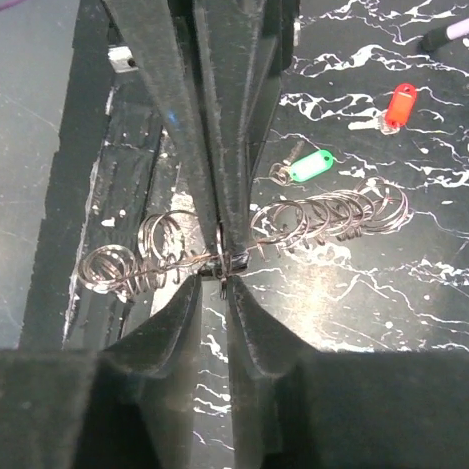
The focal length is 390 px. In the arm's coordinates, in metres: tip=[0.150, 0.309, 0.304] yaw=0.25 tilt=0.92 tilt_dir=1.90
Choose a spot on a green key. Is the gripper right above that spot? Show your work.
Green key: pixel (318, 163)
Where the gripper would land: (242, 263)
Error right in the image ≈ 0.081 m
Error up in the image ≈ 0.108 m
Image right, in the arm's axes = (cos(yaw), sin(yaw)) = (cos(0.25), sin(0.25)) = (0.969, 0.247)
Image up, in the arm's axes = (-sin(yaw), cos(yaw)) = (-0.247, 0.969)
Move = error right × image right + error up × image up = 0.081 × (0.969, 0.247) + 0.108 × (-0.247, 0.969) = (0.052, 0.125) m
Target = tip + move = (0.150, 0.309) + (0.052, 0.125) = (0.202, 0.434) m
Length of the move = √(0.052² + 0.125²) = 0.135 m
Lined up (within 0.02 m)? 0.135 ≥ 0.02, so no
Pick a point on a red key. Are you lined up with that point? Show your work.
Red key: pixel (404, 96)
Where the gripper would land: (242, 263)
Error right in the image ≈ 0.171 m
Error up in the image ≈ 0.178 m
Image right, in the arm's axes = (cos(yaw), sin(yaw)) = (cos(0.25), sin(0.25)) = (0.969, 0.247)
Image up, in the arm's axes = (-sin(yaw), cos(yaw)) = (-0.247, 0.969)
Move = error right × image right + error up × image up = 0.171 × (0.969, 0.247) + 0.178 × (-0.247, 0.969) = (0.122, 0.215) m
Target = tip + move = (0.150, 0.309) + (0.122, 0.215) = (0.272, 0.524) m
Length of the move = √(0.122² + 0.215²) = 0.247 m
Lined up (within 0.02 m)? 0.247 ≥ 0.02, so no
